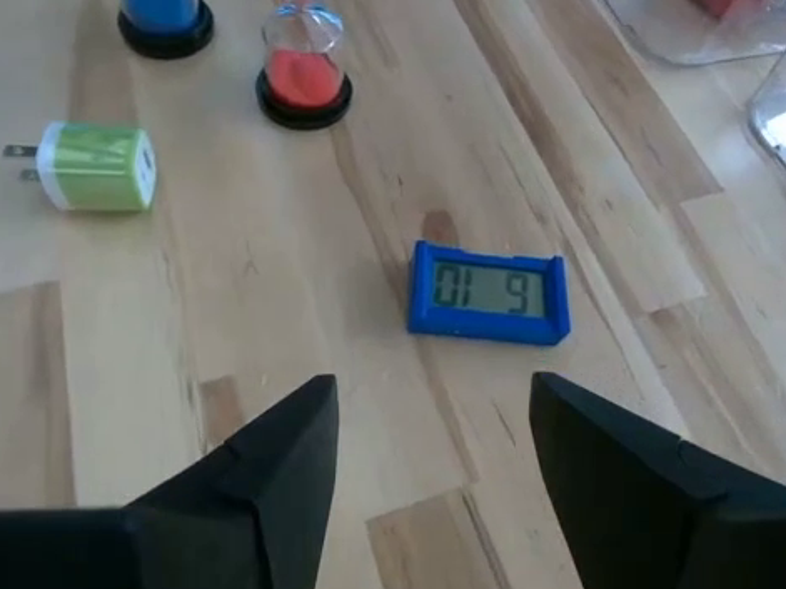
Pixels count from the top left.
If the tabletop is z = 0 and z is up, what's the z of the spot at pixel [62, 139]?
It's 30mm up.
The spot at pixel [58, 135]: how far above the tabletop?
Its height is 30mm.
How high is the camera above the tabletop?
It's 197mm up.
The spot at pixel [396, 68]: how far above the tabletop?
Its height is 0mm.
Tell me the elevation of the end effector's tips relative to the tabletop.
The drop is 93mm.
